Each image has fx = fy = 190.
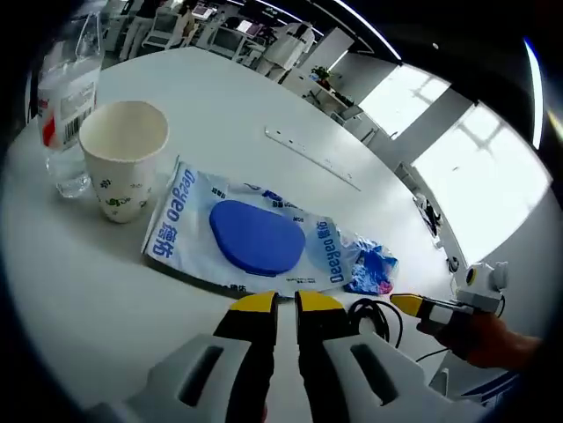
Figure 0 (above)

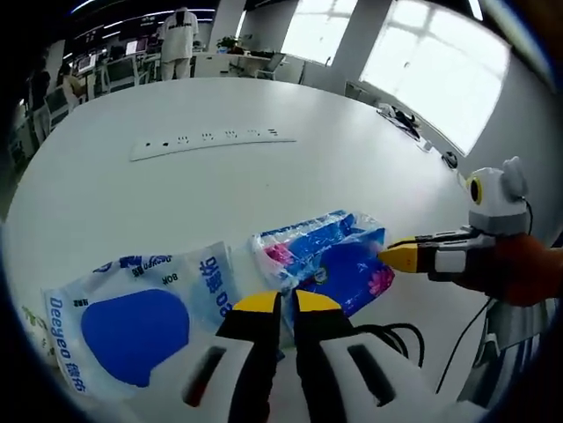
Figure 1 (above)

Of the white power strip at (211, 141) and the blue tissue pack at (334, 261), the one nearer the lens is the blue tissue pack.
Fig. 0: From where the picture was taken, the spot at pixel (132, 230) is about 4.6in away.
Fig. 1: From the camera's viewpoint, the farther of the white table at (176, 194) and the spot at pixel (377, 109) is the spot at pixel (377, 109).
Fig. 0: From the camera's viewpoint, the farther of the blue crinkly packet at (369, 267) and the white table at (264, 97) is the white table.
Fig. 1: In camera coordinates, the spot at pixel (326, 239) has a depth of 7.5in.
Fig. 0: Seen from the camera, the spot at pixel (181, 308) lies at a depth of 4.4in.
